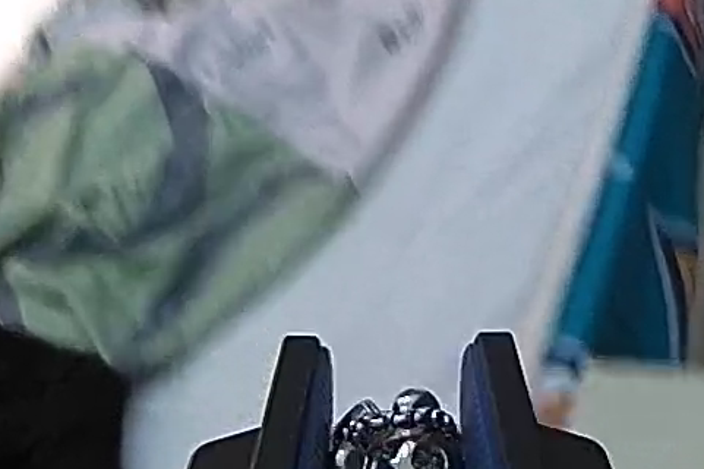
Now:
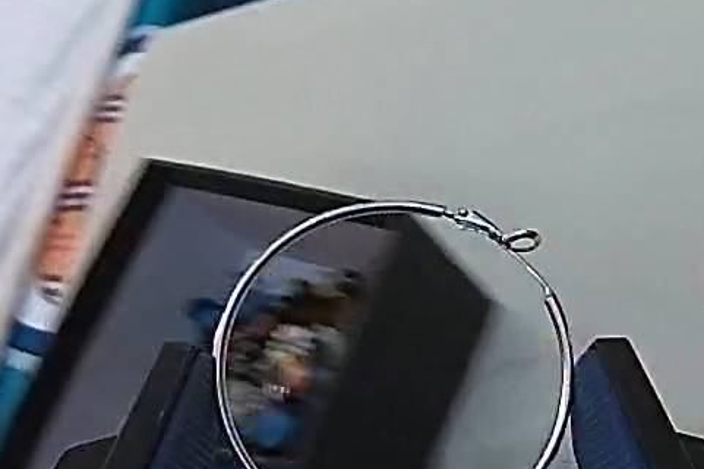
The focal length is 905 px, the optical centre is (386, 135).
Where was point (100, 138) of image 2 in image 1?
hidden
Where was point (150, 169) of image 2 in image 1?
out of view
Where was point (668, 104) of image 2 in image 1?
out of view
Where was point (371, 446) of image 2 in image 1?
out of view
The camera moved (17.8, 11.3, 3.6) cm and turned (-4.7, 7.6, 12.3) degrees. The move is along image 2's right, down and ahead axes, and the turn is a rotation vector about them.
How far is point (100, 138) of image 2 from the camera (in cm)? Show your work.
Same point in image 1: hidden, so can't triangulate
Depth: about 41.7 cm
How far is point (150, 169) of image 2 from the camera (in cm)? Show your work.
Same point in image 1: out of view, so can't triangulate
Depth: about 27.8 cm
